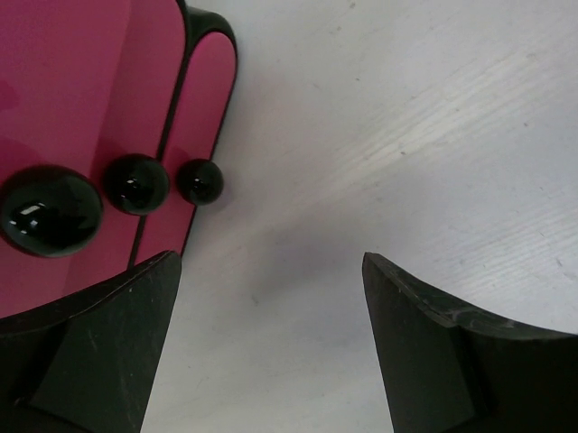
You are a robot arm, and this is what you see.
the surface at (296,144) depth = 9 inches
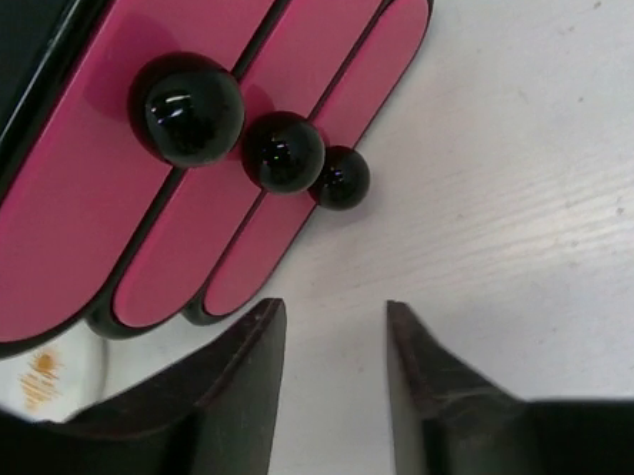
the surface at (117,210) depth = 7 inches
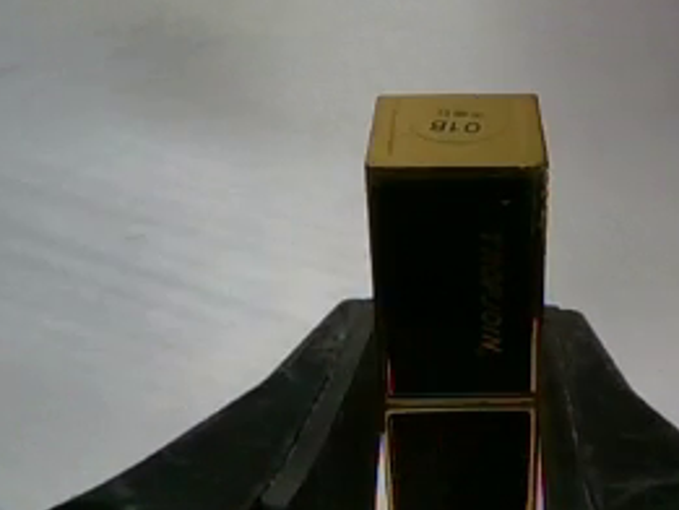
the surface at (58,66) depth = 9 inches
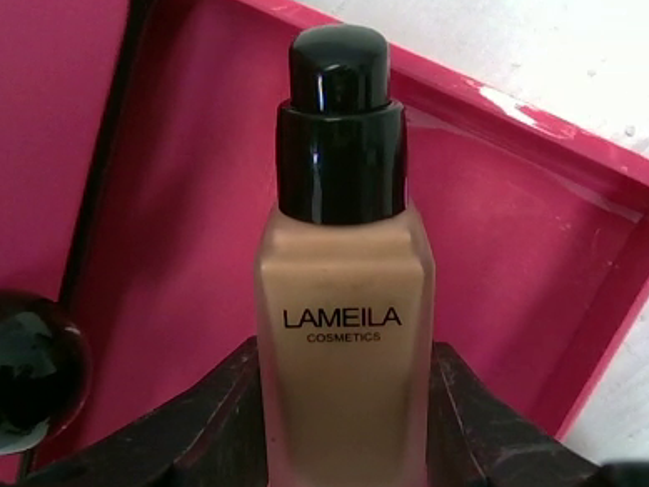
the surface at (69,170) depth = 6 inches
